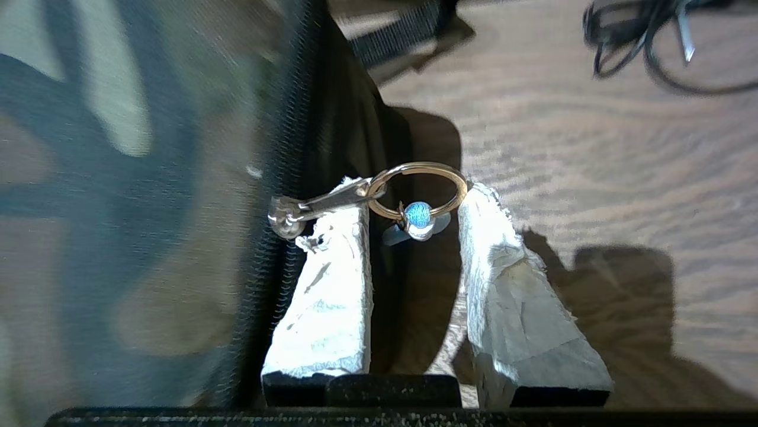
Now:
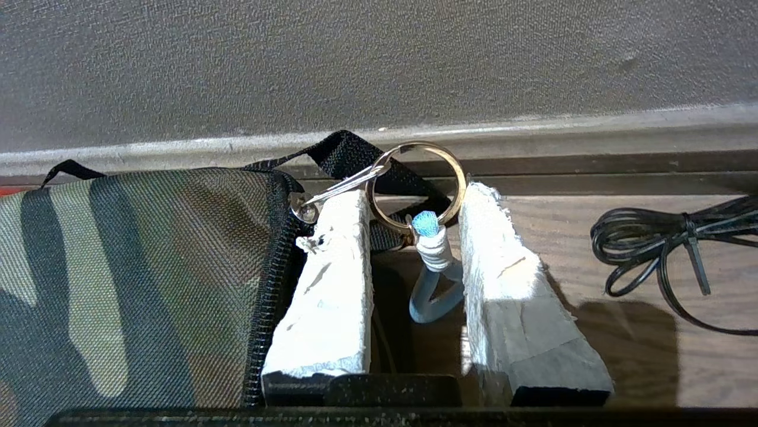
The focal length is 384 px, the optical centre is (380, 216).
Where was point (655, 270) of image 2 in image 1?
[642, 50]
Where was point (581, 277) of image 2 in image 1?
[572, 66]
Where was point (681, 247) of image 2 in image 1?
[669, 24]
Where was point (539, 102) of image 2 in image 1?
out of view
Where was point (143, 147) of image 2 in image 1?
out of view
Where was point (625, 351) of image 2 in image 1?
[609, 125]
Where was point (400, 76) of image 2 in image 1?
out of view
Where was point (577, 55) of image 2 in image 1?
out of view
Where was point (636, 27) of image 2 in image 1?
out of view
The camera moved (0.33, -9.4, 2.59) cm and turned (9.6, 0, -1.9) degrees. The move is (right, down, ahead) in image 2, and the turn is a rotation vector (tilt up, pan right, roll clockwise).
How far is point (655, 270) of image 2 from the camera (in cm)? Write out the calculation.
Same point in image 1: (642, 50)
Lens distortion: small
Without the rotation = (642, 50) rotated by (-9.6, 0, 1.9) degrees = (632, 130)
Parallax in y = 130 - 270 = -140 px
Pixels from centre = 130 - 216 = -86 px
Depth = (focal length * move down - pixels from centre * move ahead) / parallax = (384 * (-9.4) - (-86) * 2.59) / (-140) = (-3609.6 - (-222.74)) / (-140) = -3386.86 / (-140) = 24.2 cm
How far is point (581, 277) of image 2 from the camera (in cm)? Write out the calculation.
Same point in image 1: (572, 66)
Lens distortion: small
Without the rotation = (572, 66) rotated by (-9.6, 0, 1.9) degrees = (567, 142)
Parallax in y = 142 - 277 = -135 px
Pixels from centre = 142 - 216 = -74 px
Depth = (focal length * move down - pixels from centre * move ahead) / parallax = (384 * (-9.4) - (-74) * 2.59) / (-135) = (-3609.6 - (-191.66)) / (-135) = -3417.94 / (-135) = 25.3 cm
